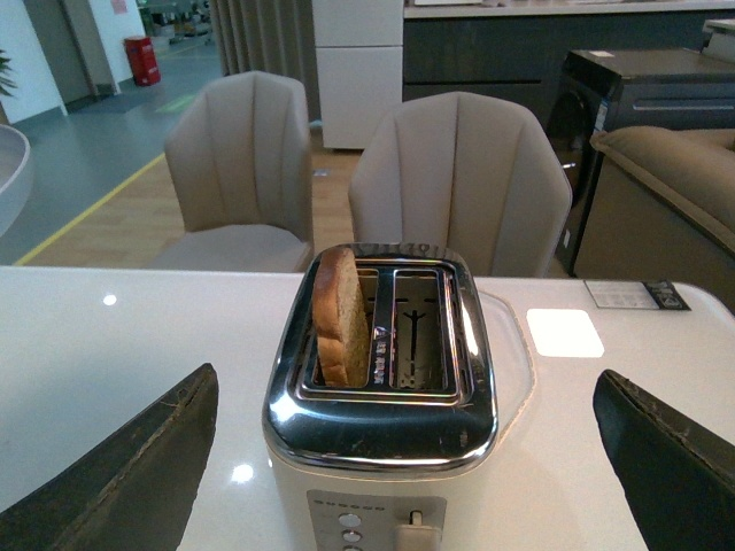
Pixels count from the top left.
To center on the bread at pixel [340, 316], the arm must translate left.
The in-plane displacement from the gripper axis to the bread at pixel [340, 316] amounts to 1.1 in to the left and 4.6 in down.
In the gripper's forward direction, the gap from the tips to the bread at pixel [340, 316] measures 7.8 in.
